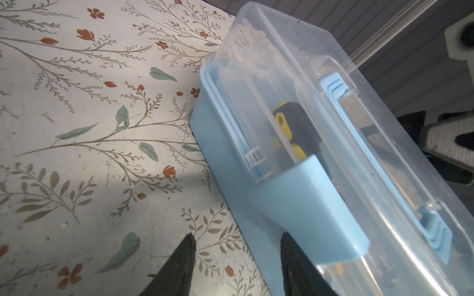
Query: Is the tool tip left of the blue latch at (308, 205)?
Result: Yes
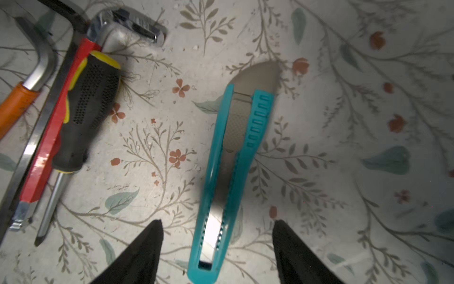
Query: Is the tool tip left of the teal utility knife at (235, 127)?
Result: Yes
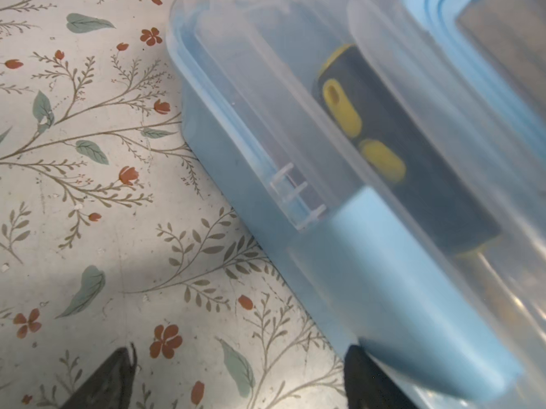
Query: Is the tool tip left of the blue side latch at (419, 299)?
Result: Yes
